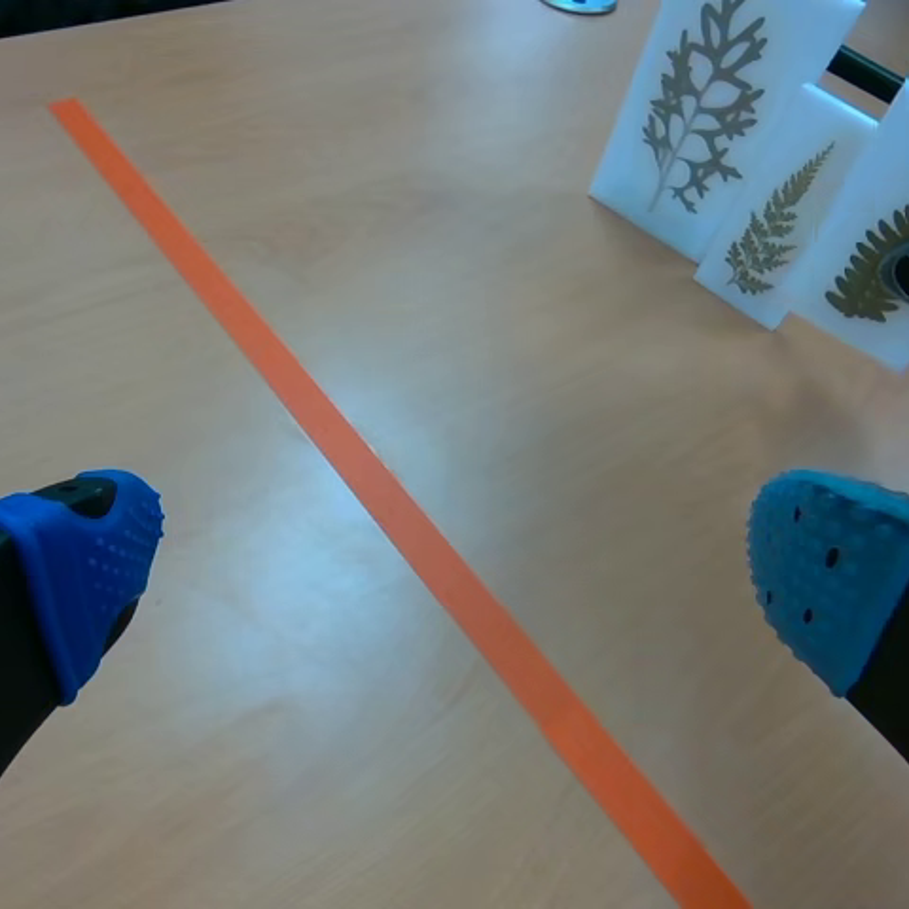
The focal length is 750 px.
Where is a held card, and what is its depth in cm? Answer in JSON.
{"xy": [906, 235], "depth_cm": 31.1}
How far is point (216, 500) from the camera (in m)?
0.297
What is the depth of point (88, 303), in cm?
34.7
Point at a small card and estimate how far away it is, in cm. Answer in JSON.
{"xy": [779, 220], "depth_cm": 36.7}
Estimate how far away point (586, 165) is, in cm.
45.0
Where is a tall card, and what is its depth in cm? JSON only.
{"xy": [707, 112], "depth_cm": 38.0}
